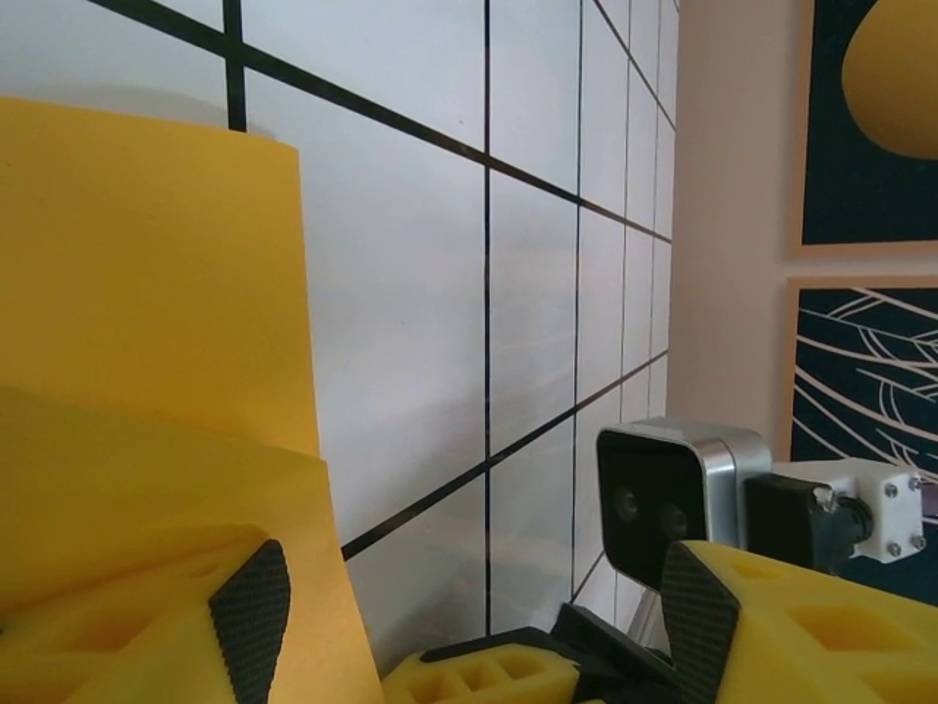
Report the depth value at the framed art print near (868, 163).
About 514 millimeters

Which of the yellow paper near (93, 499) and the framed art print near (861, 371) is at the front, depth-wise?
The yellow paper

